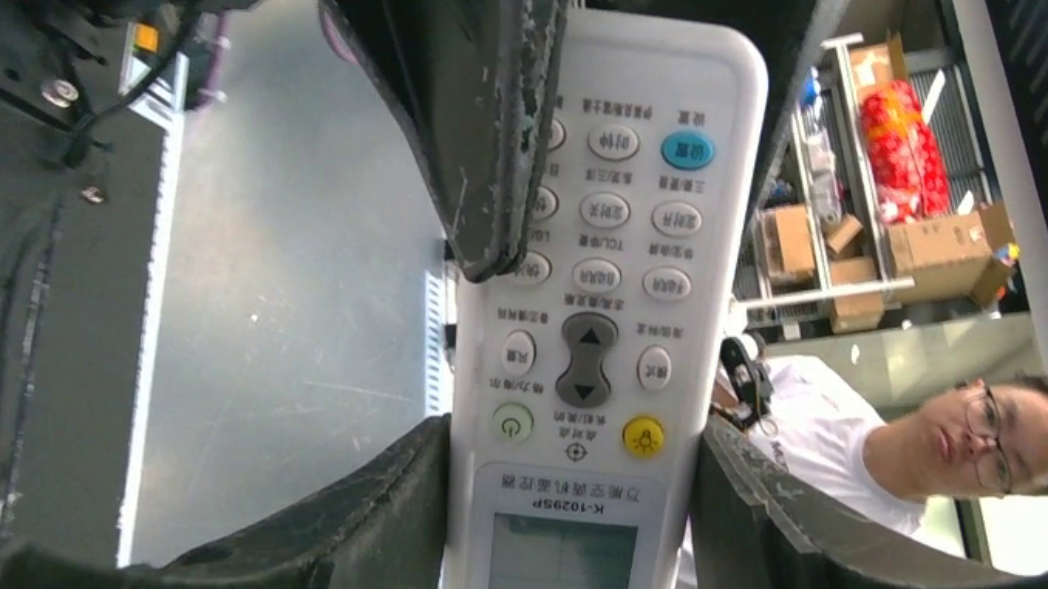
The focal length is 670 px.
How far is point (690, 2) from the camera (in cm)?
13.9
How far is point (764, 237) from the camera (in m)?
3.74
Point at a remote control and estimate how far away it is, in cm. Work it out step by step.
Location: (591, 330)
Endpoints: (460, 315), (715, 363)
Size in the image = sqrt((715 - 460)^2 + (363 - 315)^2) = 259 px
Real size ≈ 4.7 cm
Depth = focal length * real size / size in the image = 670 * 4.7 / 259 = 12.2 cm
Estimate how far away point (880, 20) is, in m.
4.32
